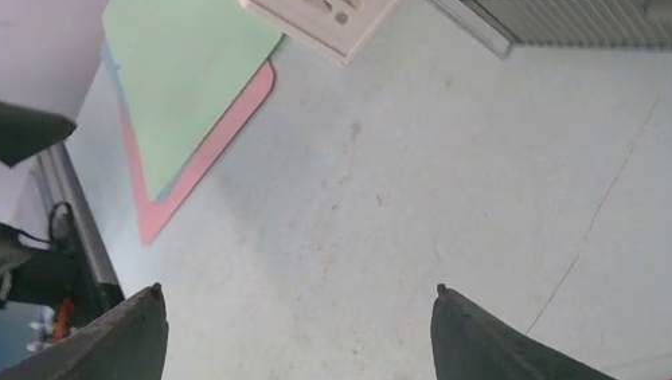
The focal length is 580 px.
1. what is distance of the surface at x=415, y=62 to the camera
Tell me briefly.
About 14.0 in.
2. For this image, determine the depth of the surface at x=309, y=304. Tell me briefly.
About 14.4 in.
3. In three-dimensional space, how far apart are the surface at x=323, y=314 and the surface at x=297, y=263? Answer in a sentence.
They're about 1.7 in apart.
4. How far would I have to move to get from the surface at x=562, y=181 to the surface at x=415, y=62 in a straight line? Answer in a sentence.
It's about 4.9 in.
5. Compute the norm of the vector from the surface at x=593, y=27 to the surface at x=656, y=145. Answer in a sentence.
They're about 2.2 in apart.
